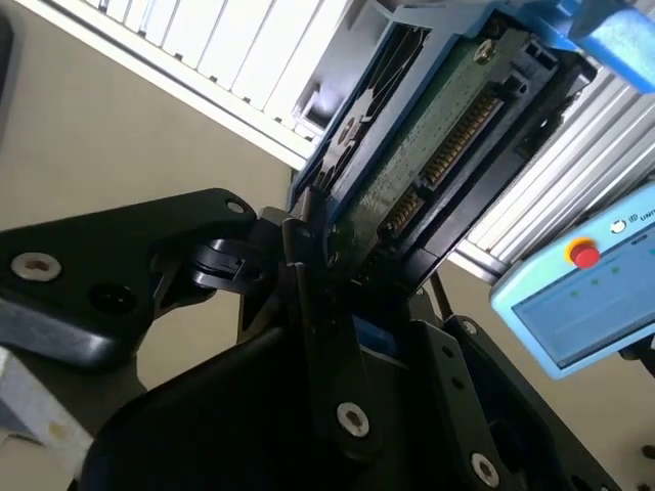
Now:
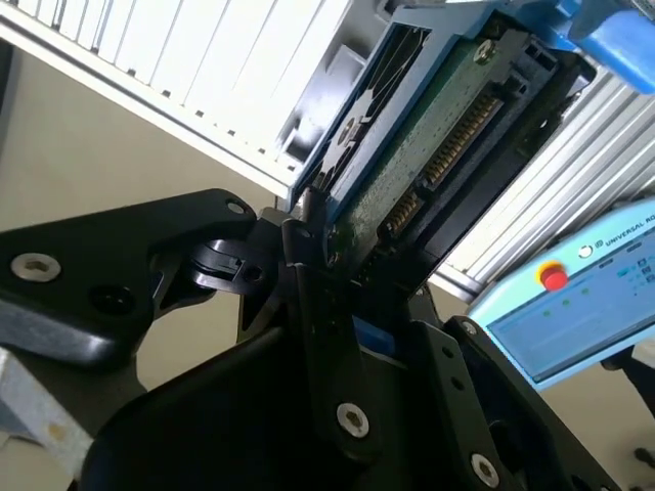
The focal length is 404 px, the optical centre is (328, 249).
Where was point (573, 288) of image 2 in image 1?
[604, 267]
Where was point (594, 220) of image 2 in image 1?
[627, 194]
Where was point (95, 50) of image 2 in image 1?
[103, 9]
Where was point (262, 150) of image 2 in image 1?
[278, 119]
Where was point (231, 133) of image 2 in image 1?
[246, 100]
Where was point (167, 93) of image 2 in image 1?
[179, 56]
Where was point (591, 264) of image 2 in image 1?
[624, 240]
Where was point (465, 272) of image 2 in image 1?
[488, 252]
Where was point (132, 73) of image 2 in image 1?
[142, 34]
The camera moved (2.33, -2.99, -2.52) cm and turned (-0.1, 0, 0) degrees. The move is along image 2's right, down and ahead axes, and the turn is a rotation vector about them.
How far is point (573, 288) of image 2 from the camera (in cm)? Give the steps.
In image 1: (604, 267)
Lens distortion: small
With the camera's turn undone = (604, 267) rotated by (0.1, 0, 0) degrees = (604, 266)
Shift in x = 604 - 573 = 31 px
Pixels from centre = 604 - 328 = 276 px
Depth = (focal length · move right - pixels from centre · move ahead) / shift = (404 · 2.33 - 276 · (-2.52)) / 31 = (941.32 - (-695.52)) / 31 = 1636.84 / 31 = 52.8 cm
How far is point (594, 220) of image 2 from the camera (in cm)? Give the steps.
In image 1: (627, 194)
Lens distortion: small
With the camera's turn undone = (627, 194) rotated by (0.1, 0, 0) degrees = (627, 193)
Shift in x = 627 - 594 = 33 px
Pixels from centre = 627 - 328 = 299 px
Depth = (focal length · move right - pixels from centre · move ahead) / shift = (404 · 2.33 - 299 · (-2.52)) / 33 = (941.32 - (-753.48)) / 33 = 1694.8 / 33 = 51.4 cm
